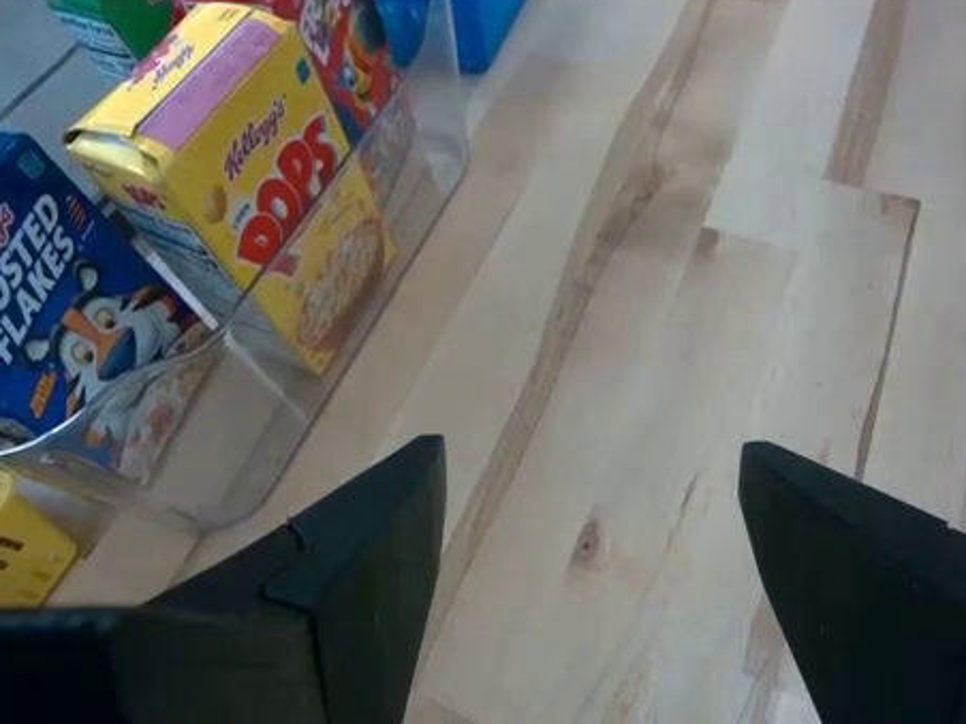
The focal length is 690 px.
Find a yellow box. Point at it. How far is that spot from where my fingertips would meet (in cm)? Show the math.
Where the fingertips would meet: at (596, 467), depth ≈ 11.0 cm
Yellow box: at (210, 146), depth ≈ 20.7 cm
Ahead = object depth - fingertip depth = 20.7 - 11.0 = 9.7 cm
Right of the fingertips ≈ -10.7 cm
Down from the fingertips ≈ -7.9 cm
Distance = sqrt(ahead^2 + right^2 + down^2) = sqrt(9.7^2 + (-10.7)^2 + (-7.9)^2) = 16.5 cm
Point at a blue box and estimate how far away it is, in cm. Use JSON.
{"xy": [9, 306], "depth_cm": 21.3}
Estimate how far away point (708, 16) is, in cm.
39.3
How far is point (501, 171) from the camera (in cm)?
35.1
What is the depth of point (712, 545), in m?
0.243
